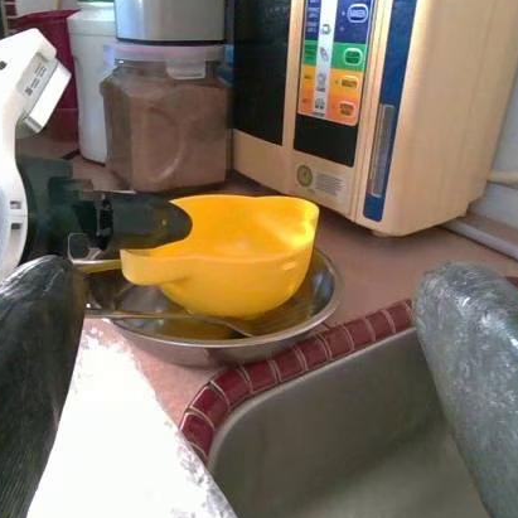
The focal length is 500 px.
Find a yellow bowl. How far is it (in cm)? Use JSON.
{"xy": [262, 232], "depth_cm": 36.5}
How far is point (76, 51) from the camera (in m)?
0.599
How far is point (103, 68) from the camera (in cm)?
57.6
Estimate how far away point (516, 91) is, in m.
0.449
